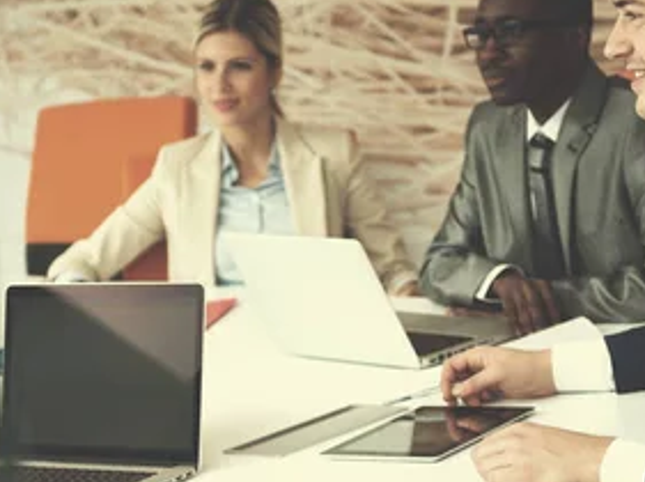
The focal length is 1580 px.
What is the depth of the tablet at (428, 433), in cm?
204.5
